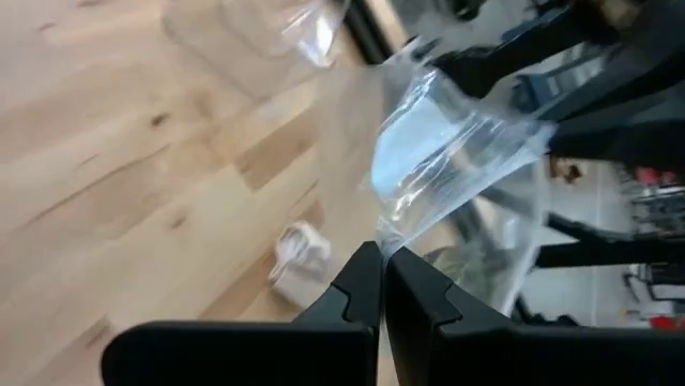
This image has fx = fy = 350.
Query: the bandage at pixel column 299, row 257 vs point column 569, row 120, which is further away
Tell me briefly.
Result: The bandage at pixel column 299, row 257, it's more distant.
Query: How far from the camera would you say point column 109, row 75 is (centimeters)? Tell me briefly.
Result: That's 31 cm.
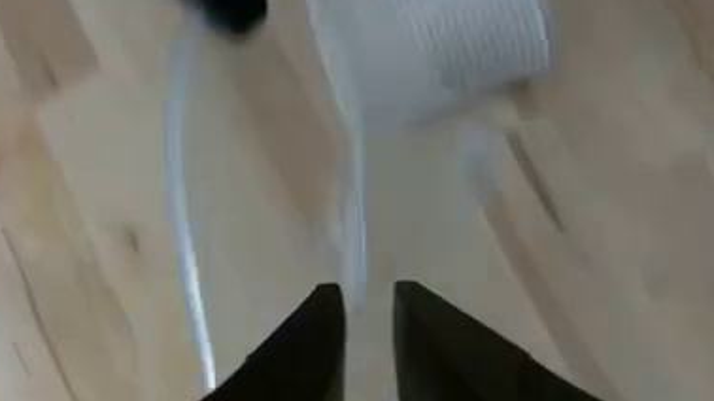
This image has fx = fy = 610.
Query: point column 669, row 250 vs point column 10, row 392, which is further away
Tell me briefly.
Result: Point column 10, row 392, it's more distant.
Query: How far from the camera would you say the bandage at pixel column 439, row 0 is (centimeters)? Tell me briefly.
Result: That's 24 cm.
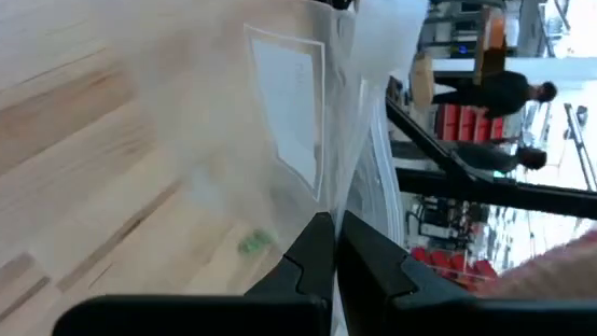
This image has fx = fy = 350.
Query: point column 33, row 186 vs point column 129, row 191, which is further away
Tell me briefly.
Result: Point column 129, row 191, it's more distant.
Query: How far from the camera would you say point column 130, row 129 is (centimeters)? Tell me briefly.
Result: That's 25 cm.
